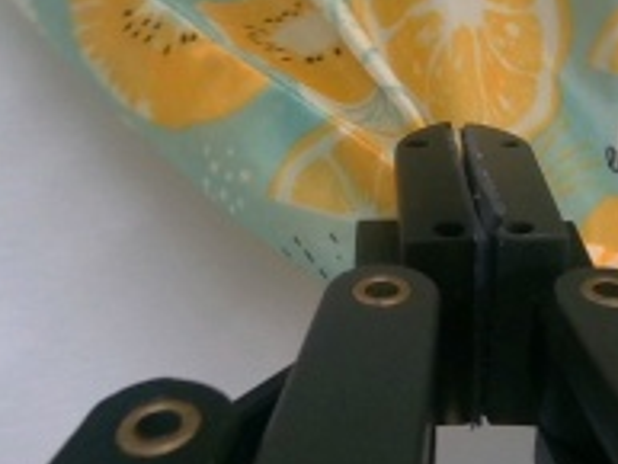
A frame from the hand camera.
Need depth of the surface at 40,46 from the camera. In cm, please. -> about 20.8 cm
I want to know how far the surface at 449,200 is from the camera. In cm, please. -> about 9.3 cm
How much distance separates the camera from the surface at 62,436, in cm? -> about 15.7 cm
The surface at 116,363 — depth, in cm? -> about 16.7 cm
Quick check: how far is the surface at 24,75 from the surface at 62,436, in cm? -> about 10.1 cm
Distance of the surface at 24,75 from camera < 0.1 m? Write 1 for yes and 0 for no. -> 0
